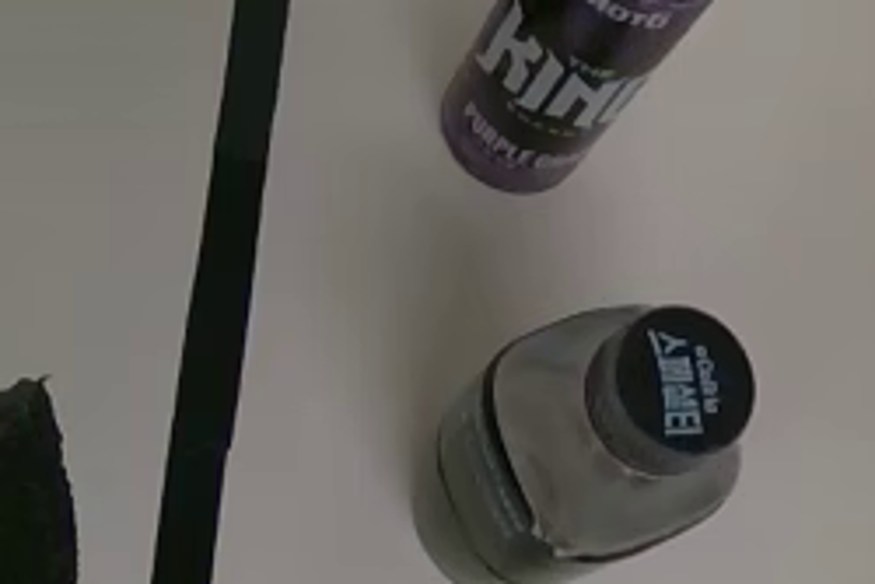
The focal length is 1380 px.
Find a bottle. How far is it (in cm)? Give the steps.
Location: (589, 449)
Edges: (539, 329), (629, 553)
Size in the image = √((629 - 539)² + (553 - 329)²) = 241 px
Actual size ≈ 6.4 cm
Depth = focal length · actual size / size in the image = 1380 · 6.4 / 241 = 36.6 cm
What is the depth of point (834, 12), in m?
0.610
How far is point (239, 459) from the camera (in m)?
0.454
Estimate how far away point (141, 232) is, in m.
0.465
